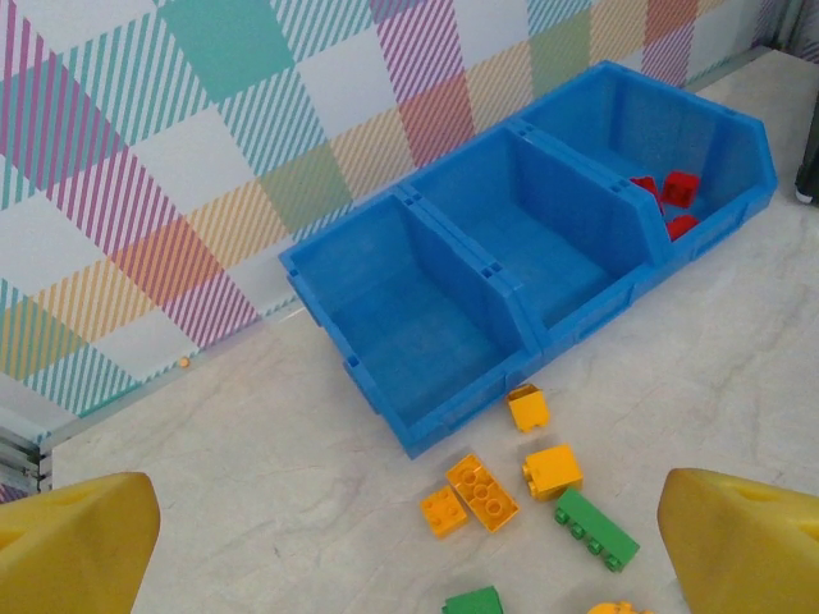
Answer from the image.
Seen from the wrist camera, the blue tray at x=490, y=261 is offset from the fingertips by 8 cm to the right.
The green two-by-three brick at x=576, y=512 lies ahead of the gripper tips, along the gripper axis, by 21 cm.
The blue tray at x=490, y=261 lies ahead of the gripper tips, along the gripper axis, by 36 cm.
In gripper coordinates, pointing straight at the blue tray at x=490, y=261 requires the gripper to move down.
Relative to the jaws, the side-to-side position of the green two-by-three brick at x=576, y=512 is 14 cm to the right.
